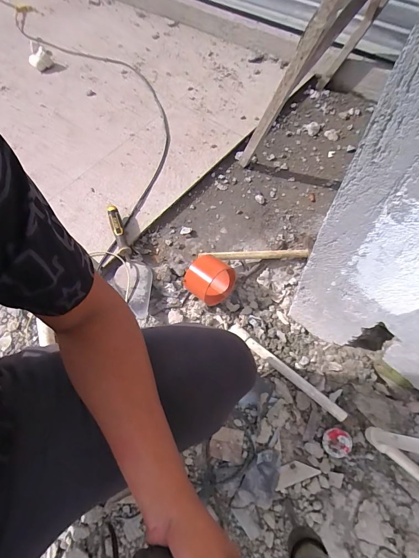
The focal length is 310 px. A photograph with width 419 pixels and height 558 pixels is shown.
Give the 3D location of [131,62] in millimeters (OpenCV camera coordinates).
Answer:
(-322, -890, 1288)

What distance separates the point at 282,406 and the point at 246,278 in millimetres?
321

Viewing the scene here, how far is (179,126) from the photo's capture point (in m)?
1.08

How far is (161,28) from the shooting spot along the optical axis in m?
1.43

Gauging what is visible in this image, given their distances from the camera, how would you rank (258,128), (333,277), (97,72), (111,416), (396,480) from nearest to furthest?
(111,416) < (333,277) < (396,480) < (258,128) < (97,72)

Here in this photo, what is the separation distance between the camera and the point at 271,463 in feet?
2.08

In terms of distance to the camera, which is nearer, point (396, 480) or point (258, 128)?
point (396, 480)

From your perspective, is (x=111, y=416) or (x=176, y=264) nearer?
(x=111, y=416)

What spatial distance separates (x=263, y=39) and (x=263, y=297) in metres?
1.16

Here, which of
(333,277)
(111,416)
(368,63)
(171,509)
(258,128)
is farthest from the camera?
(368,63)

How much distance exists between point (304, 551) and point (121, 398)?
1.054 ft

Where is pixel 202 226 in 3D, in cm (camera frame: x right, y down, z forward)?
(-2.2, -15.1, 90.2)

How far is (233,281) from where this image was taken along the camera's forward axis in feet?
2.49

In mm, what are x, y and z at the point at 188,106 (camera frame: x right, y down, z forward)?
(-77, -620, 1128)

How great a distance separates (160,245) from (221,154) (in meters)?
0.37

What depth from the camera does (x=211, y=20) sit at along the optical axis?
1.36 meters

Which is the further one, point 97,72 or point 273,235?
point 97,72

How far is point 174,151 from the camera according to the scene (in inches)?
39.97

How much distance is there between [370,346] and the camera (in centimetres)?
65.2

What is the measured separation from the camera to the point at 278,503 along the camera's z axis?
0.61 m

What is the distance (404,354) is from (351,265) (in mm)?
198

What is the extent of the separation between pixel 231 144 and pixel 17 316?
80.8 cm

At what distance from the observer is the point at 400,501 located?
58.8cm
